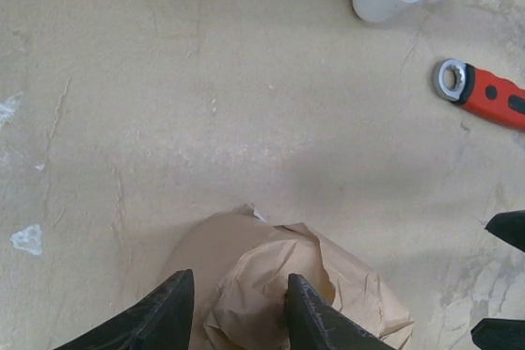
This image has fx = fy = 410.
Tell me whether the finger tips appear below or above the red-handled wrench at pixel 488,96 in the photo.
below
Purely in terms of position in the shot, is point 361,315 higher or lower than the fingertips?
lower
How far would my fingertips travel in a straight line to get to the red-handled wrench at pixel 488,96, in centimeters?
30.7 cm
